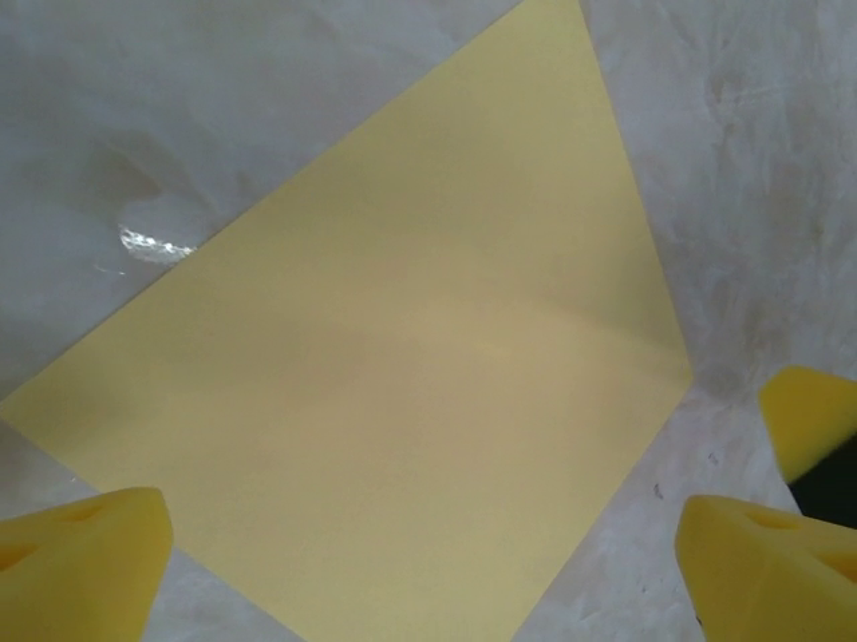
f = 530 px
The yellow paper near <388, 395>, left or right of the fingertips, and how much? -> 10 mm to the left
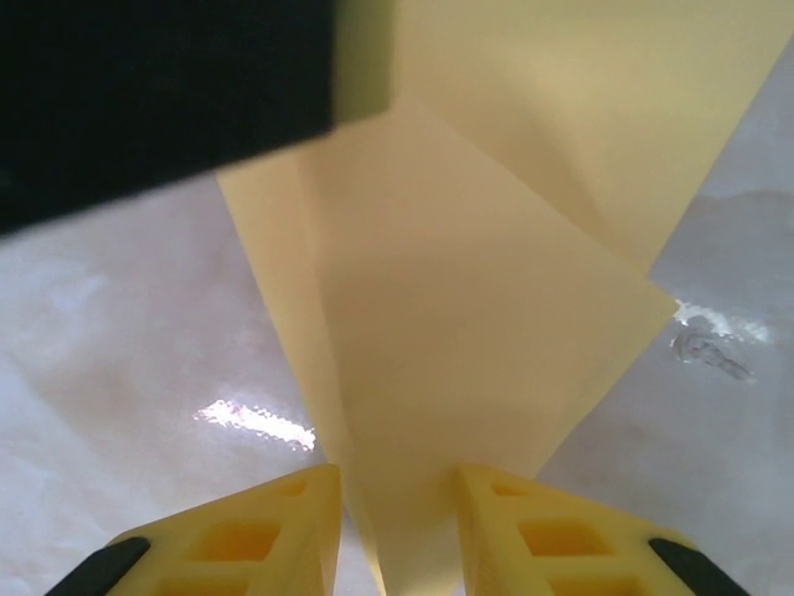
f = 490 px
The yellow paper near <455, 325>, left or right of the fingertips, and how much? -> 11 mm to the right
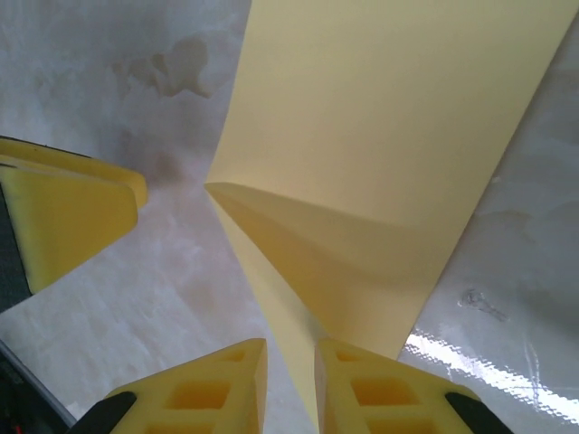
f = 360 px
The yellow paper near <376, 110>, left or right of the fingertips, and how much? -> 29 mm to the right
